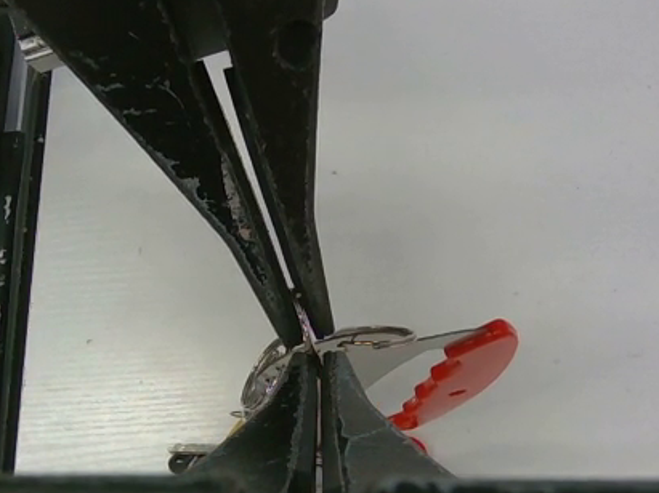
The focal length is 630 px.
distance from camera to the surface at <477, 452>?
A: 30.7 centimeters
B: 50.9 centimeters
A: 30.7 centimeters
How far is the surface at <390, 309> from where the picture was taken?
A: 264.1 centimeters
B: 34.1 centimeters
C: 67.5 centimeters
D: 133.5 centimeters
B: 34.1 centimeters
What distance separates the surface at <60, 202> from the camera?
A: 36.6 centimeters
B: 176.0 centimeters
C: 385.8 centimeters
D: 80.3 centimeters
A: 36.6 centimeters
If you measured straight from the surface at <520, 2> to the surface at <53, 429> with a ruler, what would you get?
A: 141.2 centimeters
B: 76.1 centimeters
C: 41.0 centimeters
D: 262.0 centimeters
C: 41.0 centimeters
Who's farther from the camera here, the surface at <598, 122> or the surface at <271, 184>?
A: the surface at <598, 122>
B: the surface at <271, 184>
A: the surface at <598, 122>
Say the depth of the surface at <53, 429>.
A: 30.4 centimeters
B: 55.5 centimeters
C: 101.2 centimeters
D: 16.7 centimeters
A: 30.4 centimeters
